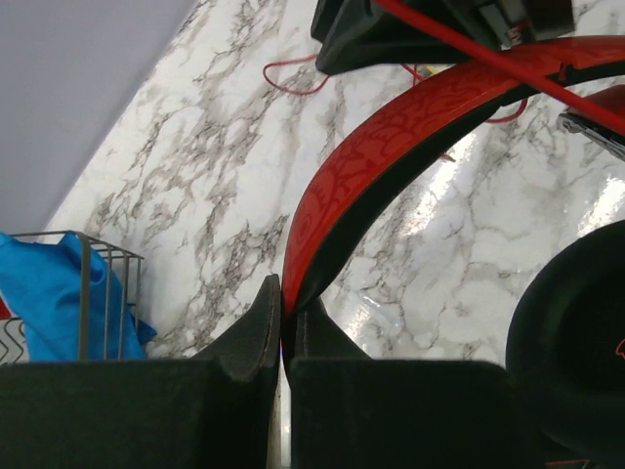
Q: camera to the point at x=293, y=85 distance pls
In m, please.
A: It's roughly 0.526 metres from the lens.
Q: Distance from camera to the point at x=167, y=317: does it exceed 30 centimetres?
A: Yes
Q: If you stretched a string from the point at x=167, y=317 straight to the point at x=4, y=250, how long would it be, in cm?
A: It's about 19.4 centimetres.
